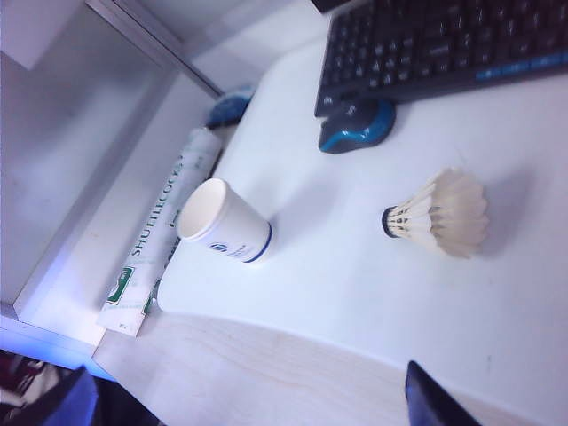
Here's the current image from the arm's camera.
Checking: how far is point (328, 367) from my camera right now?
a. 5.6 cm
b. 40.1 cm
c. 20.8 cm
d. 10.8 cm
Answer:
b
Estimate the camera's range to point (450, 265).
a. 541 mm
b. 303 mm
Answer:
b
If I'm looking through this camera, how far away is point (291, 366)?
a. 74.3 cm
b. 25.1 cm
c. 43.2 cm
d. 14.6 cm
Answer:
c
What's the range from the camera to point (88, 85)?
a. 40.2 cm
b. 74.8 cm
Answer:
b
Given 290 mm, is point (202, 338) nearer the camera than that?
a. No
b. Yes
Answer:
a
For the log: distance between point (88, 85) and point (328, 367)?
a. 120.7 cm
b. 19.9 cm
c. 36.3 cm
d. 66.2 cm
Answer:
d
